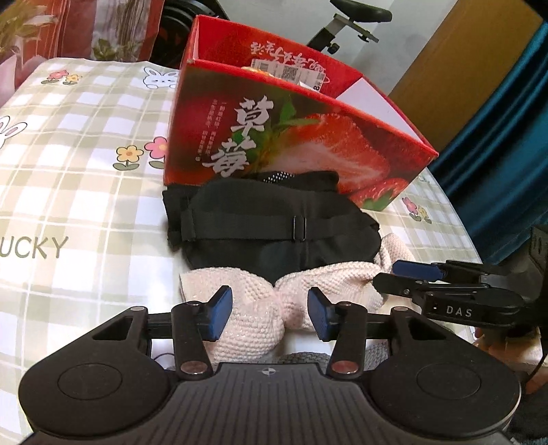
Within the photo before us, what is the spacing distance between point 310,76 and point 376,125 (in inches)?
8.87

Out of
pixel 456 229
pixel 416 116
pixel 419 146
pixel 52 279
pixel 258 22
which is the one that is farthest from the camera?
pixel 258 22

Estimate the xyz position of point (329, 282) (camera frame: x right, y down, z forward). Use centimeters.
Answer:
(5.2, 4.4, 21.3)

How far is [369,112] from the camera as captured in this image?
35.6cm

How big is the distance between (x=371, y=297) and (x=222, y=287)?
151 millimetres

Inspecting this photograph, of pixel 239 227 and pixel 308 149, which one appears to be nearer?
pixel 239 227

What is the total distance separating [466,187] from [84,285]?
3.531 ft

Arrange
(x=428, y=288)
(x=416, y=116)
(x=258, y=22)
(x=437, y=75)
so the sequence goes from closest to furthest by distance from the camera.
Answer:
(x=428, y=288), (x=437, y=75), (x=416, y=116), (x=258, y=22)

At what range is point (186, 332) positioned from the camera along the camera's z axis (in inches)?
3.09

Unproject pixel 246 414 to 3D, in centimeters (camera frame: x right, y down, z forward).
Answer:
(-0.5, 3.8, 4.3)

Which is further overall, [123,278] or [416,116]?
[416,116]

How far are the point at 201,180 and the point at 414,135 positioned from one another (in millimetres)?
286

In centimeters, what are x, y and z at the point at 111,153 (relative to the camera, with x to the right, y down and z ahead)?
(-16.8, -8.3, 22.7)

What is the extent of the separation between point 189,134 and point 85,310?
0.160m

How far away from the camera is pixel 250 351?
147 millimetres

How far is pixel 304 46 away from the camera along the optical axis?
0.324 metres

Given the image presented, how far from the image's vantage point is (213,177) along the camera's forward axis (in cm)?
23.8

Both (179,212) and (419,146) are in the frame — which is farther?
(419,146)

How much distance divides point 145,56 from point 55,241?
896 millimetres

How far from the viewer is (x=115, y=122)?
0.253 metres

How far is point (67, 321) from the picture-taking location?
0.134 metres

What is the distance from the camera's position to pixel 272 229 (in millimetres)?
211

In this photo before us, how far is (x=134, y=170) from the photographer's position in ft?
0.750
